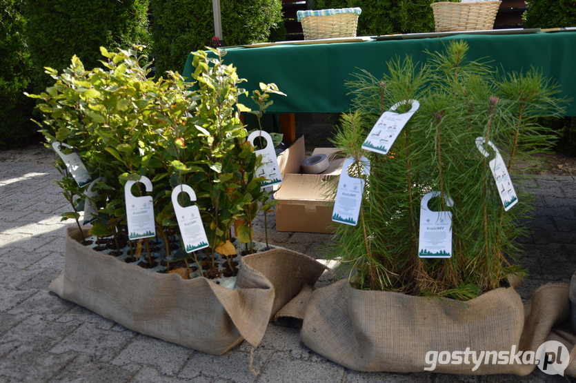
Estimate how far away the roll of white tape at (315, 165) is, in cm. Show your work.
Edge pixels: (301, 163), (329, 163)
Physical span ~ 19.0 cm
Apparent span = 329 - 301 = 28 px
Focal length ~ 470 px
Distance = focal length * physical span / apparent span = 470 * 19.0 / 28 = 318.9 cm
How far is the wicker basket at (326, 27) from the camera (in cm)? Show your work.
Edge pixels: (302, 27), (357, 23)
Physical span ~ 33.9 cm
Apparent span = sqrt((357 - 302)**2 + (27 - 23)**2) = 55 px
Distance = focal length * physical span / apparent span = 470 * 33.9 / 55 = 289.7 cm
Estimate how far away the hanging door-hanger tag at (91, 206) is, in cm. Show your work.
Edge pixels: (96, 178), (86, 223)
Physical span ~ 19.2 cm
Apparent span = sqrt((96 - 86)**2 + (223 - 178)**2) = 46 px
Distance = focal length * physical span / apparent span = 470 * 19.2 / 46 = 196.2 cm
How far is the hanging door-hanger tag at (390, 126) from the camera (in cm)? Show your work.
Edge pixels: (413, 99), (375, 152)
Physical span ~ 18.9 cm
Apparent span = sqrt((413 - 375)**2 + (152 - 99)**2) = 65 px
Distance = focal length * physical span / apparent span = 470 * 18.9 / 65 = 136.7 cm
